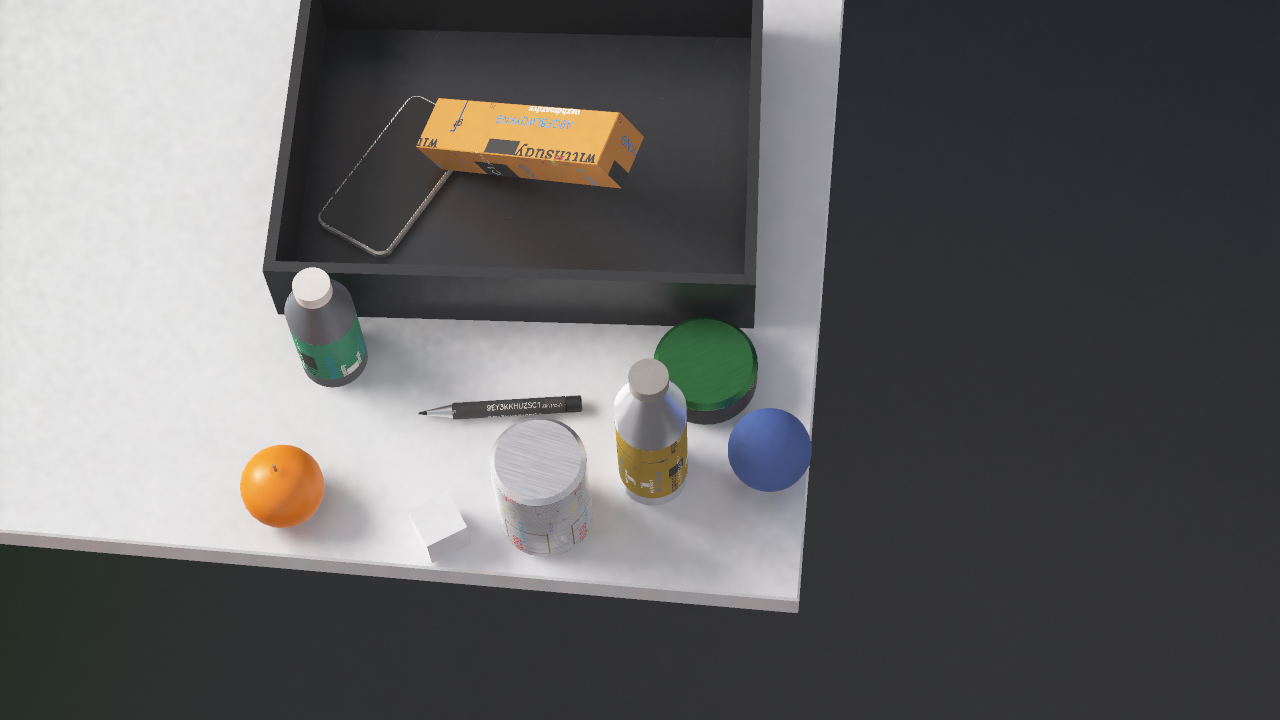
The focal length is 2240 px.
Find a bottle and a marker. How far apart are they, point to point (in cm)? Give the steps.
Bottle: pixel (325, 329), depth ≈ 177.1 cm
Marker: pixel (508, 407), depth ≈ 182.5 cm
Difference in the image plane ≈ 15.5 cm
Depth difference = 182.5 - 177.1 = 5.4 cm
Total distance = sqrt(difference in the image plane^2 + depth difference^2) = sqrt(15.5^2 + 5.4^2) = 16.4 cm
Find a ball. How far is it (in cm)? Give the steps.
Location: (769, 449)
Opposite edges: (728, 450), (811, 450)
Span in pixels = 811 - 728 = 83 px
Real span ≈ 6.5 cm
Depth = focal length * real span / span in pixels = 2240 * 6.5 / 83 = 175.4 cm
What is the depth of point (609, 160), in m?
1.791
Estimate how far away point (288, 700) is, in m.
2.553
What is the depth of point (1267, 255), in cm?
278.2
